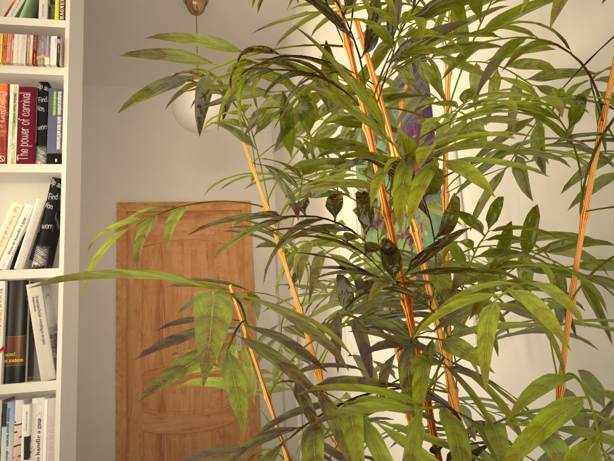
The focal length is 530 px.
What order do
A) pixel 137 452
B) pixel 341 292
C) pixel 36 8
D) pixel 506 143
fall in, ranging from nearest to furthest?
1. pixel 341 292
2. pixel 506 143
3. pixel 36 8
4. pixel 137 452

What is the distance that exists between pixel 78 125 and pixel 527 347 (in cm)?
176

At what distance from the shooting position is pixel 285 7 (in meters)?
3.04

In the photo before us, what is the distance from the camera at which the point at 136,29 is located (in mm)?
3161

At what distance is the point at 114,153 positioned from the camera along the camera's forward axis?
3.76m

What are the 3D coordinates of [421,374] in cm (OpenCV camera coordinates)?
(10, 13, 45)

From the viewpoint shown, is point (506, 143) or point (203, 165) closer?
point (506, 143)

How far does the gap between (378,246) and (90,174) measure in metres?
3.59

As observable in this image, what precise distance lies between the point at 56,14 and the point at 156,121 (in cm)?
196

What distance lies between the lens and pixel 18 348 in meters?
1.69

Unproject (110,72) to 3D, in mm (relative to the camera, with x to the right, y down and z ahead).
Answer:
(-1354, -1055, 3656)

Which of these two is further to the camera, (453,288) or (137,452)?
(137,452)

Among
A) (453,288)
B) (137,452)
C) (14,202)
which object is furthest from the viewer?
(137,452)

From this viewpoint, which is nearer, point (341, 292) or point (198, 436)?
point (341, 292)

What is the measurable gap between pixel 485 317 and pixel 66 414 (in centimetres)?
172

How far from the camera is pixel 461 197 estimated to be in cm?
126

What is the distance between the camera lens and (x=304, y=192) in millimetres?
850

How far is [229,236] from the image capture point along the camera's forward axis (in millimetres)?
3832

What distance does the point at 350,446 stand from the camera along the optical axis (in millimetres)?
405

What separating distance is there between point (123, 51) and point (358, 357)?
322cm

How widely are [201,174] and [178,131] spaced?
1.18ft

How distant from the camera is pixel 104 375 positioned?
346cm

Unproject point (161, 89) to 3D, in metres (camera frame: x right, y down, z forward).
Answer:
(-0.21, -0.20, 0.76)
